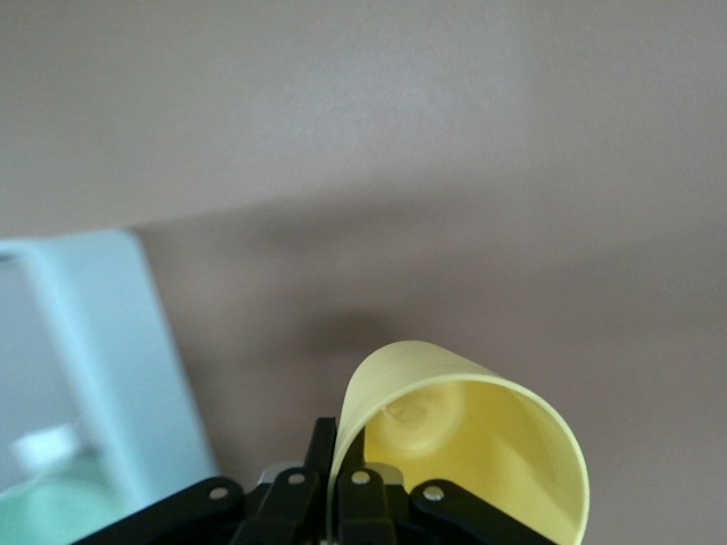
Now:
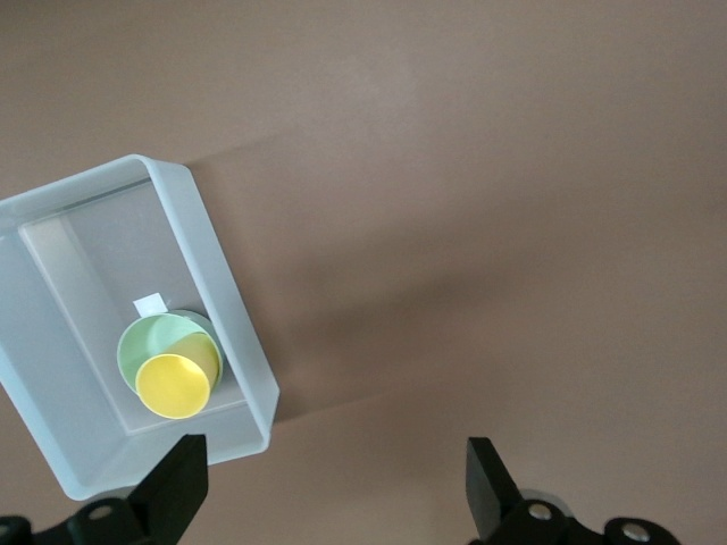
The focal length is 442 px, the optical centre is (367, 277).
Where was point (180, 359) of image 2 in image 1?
out of view
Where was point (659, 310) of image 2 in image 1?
out of view
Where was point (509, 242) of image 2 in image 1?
[632, 403]
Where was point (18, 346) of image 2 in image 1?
out of view
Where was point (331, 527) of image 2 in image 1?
out of view
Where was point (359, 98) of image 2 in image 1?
[441, 160]
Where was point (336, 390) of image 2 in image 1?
out of view
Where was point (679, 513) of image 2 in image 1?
out of view
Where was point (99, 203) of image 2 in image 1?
out of view
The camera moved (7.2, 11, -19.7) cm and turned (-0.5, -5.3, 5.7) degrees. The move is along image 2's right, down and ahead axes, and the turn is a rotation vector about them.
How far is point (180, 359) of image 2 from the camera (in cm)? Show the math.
In image 1: out of view, so can't triangulate
Depth ~ 46.4 cm
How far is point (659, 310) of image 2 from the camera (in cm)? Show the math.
In image 1: out of view, so can't triangulate
Depth ~ 51.9 cm
